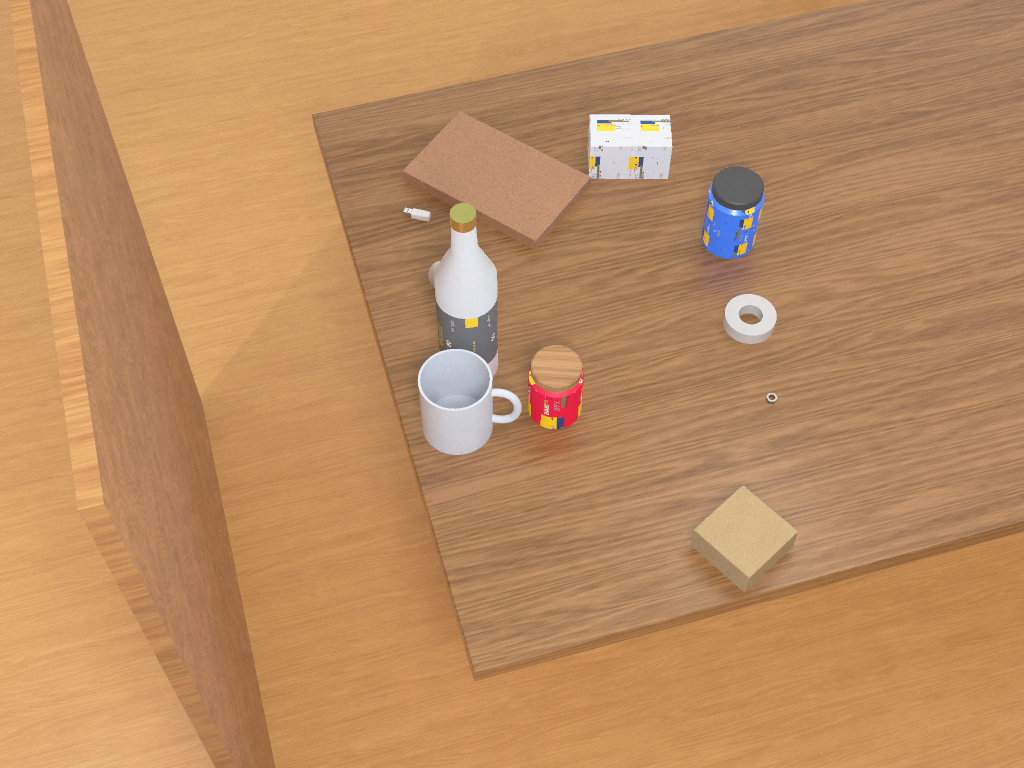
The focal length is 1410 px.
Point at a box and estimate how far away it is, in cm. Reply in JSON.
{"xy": [497, 179], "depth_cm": 200.0}
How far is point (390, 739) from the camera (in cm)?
227.9
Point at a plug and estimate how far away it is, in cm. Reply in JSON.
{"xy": [417, 214], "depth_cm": 197.6}
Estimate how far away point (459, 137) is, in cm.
204.4
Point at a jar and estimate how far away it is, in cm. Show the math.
Position in the image: (733, 212)
Endpoints: (724, 257), (741, 167)
Size in the image = sqrt((741 - 724)**2 + (257 - 167)**2) = 92 px
Actual size ~ 12.5 cm
Distance = focal length * actual size / size in the image = 1410 * 12.5 / 92 = 191.6 cm
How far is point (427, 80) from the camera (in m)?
3.10
